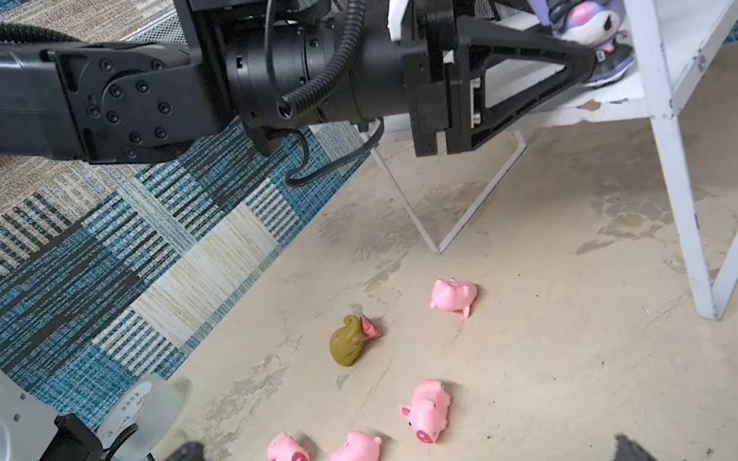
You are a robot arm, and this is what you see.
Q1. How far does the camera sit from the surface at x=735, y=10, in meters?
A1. ~0.213 meters.

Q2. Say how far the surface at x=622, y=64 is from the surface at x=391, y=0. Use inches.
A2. ~5.1 inches.

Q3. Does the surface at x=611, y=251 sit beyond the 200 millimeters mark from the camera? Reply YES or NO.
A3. YES.

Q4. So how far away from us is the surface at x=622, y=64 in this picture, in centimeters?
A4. ~21.3 centimeters.

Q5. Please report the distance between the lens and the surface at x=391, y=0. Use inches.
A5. ~7.7 inches.

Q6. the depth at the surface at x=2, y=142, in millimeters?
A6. ~251 millimeters.

